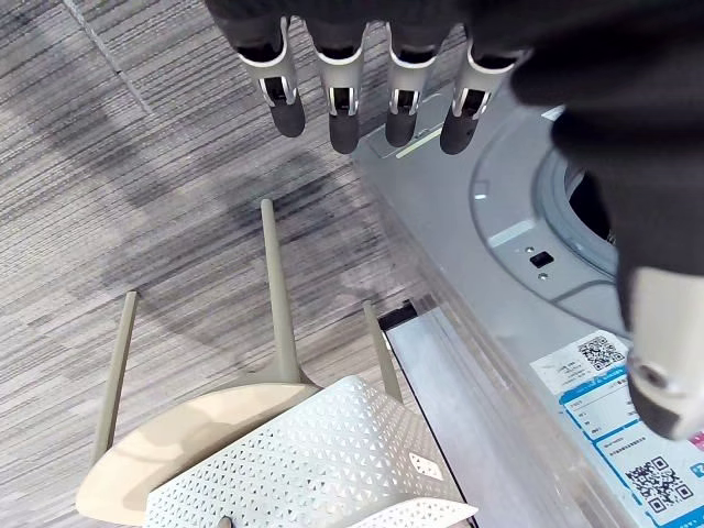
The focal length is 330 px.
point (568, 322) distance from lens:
262 mm.
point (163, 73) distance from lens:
498 mm.
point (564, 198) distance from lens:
345 mm.
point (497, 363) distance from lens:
315 mm.
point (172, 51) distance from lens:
486 mm.
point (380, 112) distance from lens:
652 mm.
